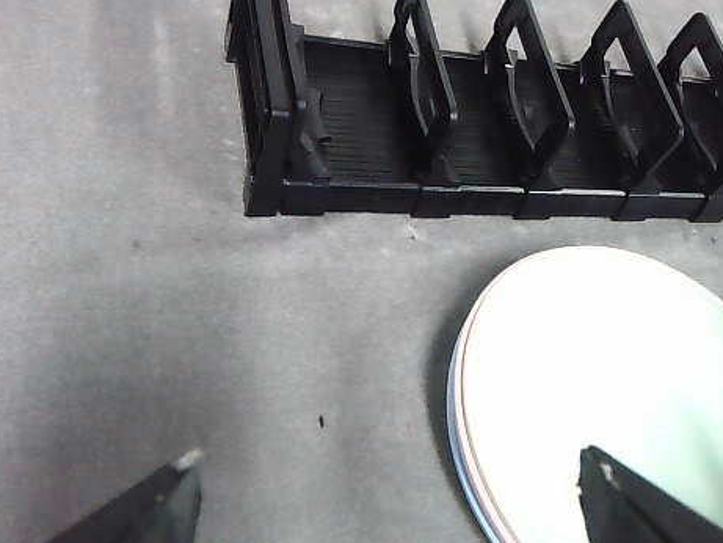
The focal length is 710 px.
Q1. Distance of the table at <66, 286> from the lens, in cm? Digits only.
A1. 32.6

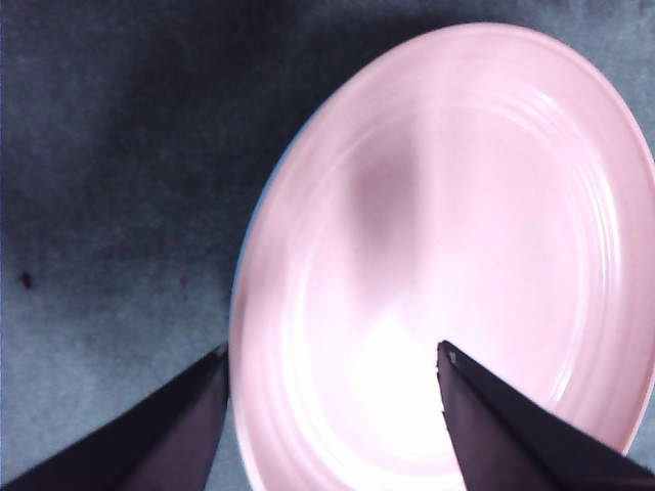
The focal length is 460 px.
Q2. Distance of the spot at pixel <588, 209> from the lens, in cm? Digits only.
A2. 20.4

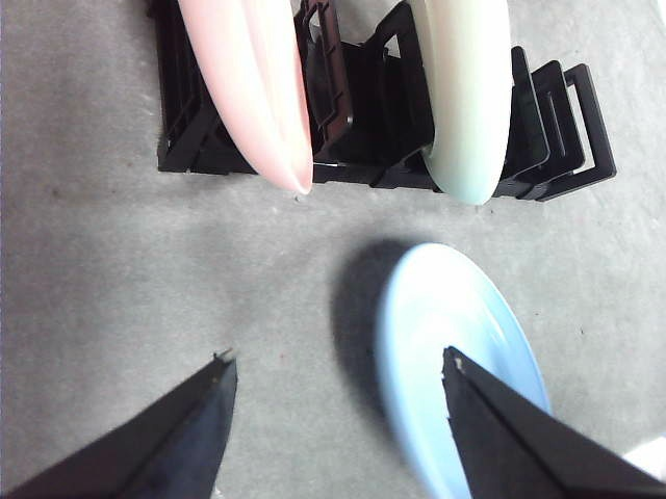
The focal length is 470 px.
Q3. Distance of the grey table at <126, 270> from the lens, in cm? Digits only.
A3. 25.9

